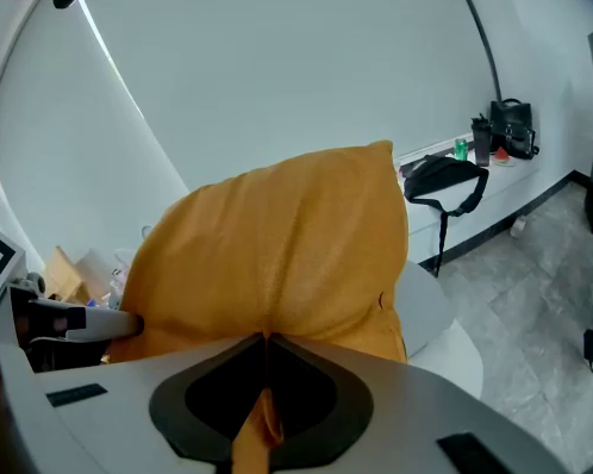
Question: does the camera sit more than 0.3 m from the surface at x=305, y=132
A. No
B. Yes
Answer: B

Question: If I drew a straight line from the surface at x=305, y=132 to the surface at x=429, y=191, how long would it be?
A. 0.518 m
B. 1.006 m
Answer: A

Question: i need the depth for the surface at x=429, y=191
A. 0.616 m
B. 1.114 m
Answer: A

Question: how far between the surface at x=233, y=118 and the surface at x=285, y=150
A. 0.353 m
B. 0.143 m
C. 0.555 m
D. 0.224 m
Answer: D

Question: How far off is the surface at x=285, y=150 from whoever took this picture?
A. 0.352 m
B. 0.647 m
Answer: B

Question: What's the distance to the surface at x=233, y=118 from the camera position?
A. 0.562 m
B. 0.342 m
C. 0.208 m
Answer: A

